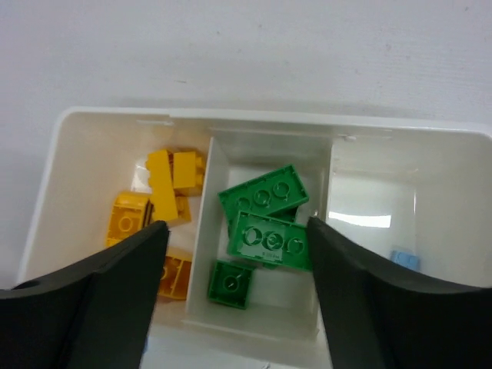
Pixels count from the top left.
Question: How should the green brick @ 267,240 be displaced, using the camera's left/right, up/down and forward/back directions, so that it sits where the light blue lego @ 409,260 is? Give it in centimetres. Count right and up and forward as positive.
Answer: +11.1, -1.9, +1.4

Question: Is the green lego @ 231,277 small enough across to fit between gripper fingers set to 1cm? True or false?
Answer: false

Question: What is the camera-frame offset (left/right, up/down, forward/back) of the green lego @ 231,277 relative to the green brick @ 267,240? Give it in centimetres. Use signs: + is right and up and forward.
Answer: -2.7, -3.4, +2.3

